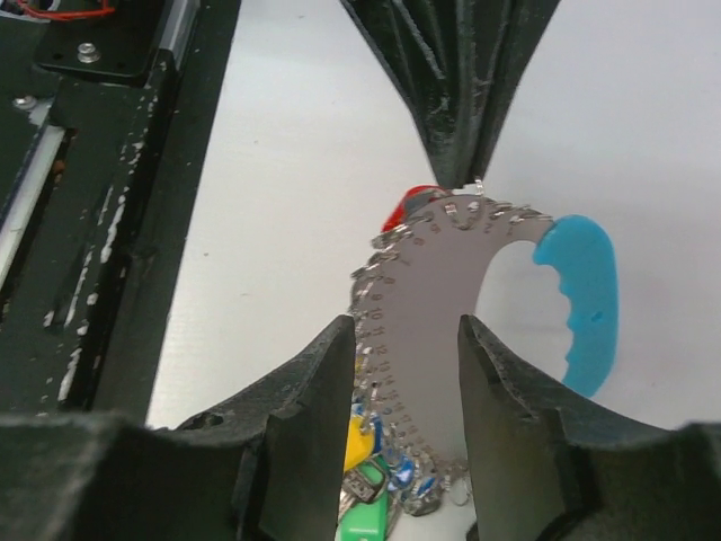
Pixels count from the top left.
Operator: Were the light-blue handle @ column 584, row 293 dragged directly toward the gripper, would it drift left or right in this view?
Robot: Left
Operator: Would the left arm have the shorter reach to the light-blue handle @ column 584, row 293, if arms stood at the photo's left and right edges?
Robot: No
